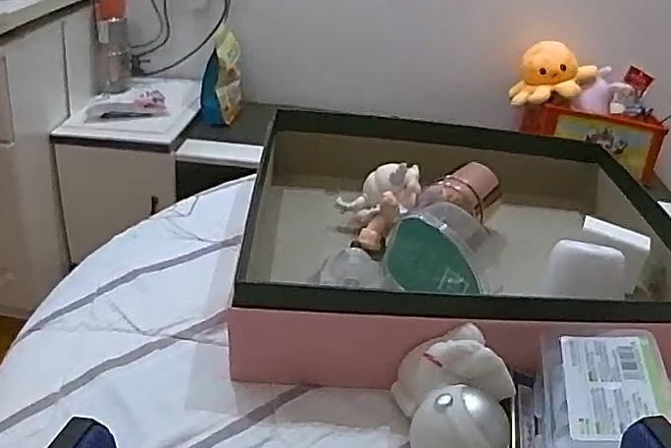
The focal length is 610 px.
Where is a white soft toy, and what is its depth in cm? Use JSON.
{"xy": [451, 361], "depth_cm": 26.5}
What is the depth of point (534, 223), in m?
0.467
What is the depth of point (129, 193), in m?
1.285
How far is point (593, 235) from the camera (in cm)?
38.6
